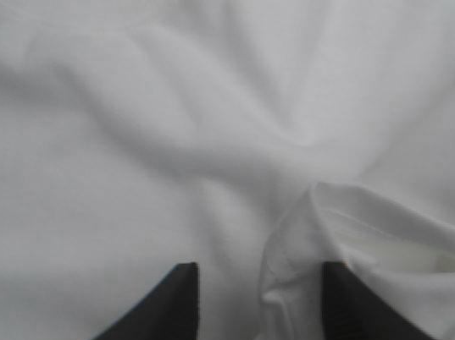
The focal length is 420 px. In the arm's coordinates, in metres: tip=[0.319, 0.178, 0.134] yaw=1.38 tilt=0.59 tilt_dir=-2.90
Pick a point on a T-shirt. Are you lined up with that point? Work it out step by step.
T-shirt: pixel (109, 127)
Where the gripper would land: (266, 289)
Gap right in the picture ≈ -0.084 m
Gap up in the picture ≈ 0.068 m
Picture right, in the arm's axes = (cos(yaw), sin(yaw)) = (cos(1.38), sin(1.38)) = (0.190, 0.982)
Picture up, in the arm's axes = (-sin(yaw), cos(yaw)) = (-0.982, 0.190)
Move = gap right · picture right + gap up · picture up = -0.084 · (0.190, 0.982) + 0.068 · (-0.982, 0.190) = (-0.083, -0.070) m
New position = tip + move = (0.319, 0.178) + (-0.083, -0.070) = (0.236, 0.108) m
Distance to move = √((-0.083)² + (-0.070)²) = 0.109 m
Lined up (within 0.02 m)? 0.109 ≥ 0.02, so no
